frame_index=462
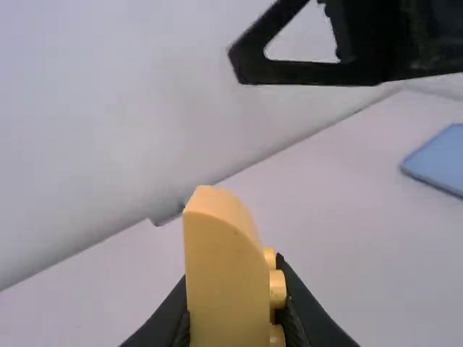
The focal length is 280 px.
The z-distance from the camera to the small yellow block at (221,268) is 6.4 cm.
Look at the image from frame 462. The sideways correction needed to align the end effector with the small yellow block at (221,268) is 0.4 cm to the left.
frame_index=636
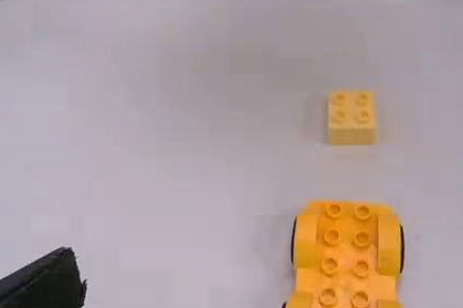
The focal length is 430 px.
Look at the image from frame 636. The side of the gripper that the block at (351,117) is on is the right.
